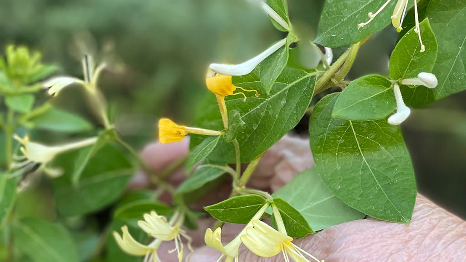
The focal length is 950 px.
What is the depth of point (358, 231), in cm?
43.2
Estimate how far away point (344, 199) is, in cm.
39.8
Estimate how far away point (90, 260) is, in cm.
56.3
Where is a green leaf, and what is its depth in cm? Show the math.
Location: (364, 162)
Endpoints: (315, 106), (409, 217)
Span in pixels = sqrt((409 - 315)^2 + (217 - 106)^2) = 145 px
Physical span: about 6.2 cm
Distance from the camera = focal length * physical span / span in pixels = 950 * 6.2 / 145 = 40.6 cm
